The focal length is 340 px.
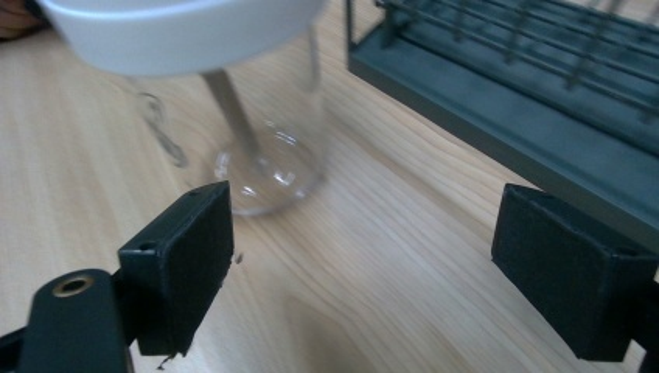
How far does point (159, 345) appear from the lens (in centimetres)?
6.6

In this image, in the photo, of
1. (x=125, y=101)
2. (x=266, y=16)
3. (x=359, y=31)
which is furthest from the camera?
(x=359, y=31)

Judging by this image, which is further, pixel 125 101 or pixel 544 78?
pixel 125 101

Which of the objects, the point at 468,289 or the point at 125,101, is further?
the point at 125,101

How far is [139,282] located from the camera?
0.205 ft

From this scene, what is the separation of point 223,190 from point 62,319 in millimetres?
44

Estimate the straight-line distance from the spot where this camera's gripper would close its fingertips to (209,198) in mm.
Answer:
49

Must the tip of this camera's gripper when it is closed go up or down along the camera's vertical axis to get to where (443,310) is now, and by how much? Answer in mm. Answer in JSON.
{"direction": "down", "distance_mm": 42}

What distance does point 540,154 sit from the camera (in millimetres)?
157

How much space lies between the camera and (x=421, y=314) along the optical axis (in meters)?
0.130

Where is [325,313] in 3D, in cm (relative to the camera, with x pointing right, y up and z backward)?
(-0.1, -5.0, -13.4)

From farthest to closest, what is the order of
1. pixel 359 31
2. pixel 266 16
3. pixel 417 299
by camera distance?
pixel 359 31 → pixel 417 299 → pixel 266 16

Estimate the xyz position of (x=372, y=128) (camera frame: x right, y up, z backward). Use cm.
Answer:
(2.5, 3.4, -19.7)

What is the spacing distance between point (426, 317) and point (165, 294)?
100 mm

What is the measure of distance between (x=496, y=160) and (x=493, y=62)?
56 millimetres

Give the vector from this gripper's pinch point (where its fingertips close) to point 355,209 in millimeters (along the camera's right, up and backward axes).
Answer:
(4, -4, -51)

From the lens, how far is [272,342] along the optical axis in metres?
0.129

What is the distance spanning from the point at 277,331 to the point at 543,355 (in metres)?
0.097

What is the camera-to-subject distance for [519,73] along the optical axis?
0.176 metres

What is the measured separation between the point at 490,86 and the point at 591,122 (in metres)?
0.049

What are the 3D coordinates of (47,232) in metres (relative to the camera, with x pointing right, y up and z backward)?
(-0.143, -0.024, -0.170)

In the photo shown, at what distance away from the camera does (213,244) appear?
3.25 inches

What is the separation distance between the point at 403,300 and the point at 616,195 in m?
0.100

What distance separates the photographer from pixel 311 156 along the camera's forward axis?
7.07 inches

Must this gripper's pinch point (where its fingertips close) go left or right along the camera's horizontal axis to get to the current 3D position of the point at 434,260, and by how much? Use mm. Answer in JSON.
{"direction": "right", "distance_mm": 36}

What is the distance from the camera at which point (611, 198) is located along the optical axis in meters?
0.140

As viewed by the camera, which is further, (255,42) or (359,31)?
(359,31)
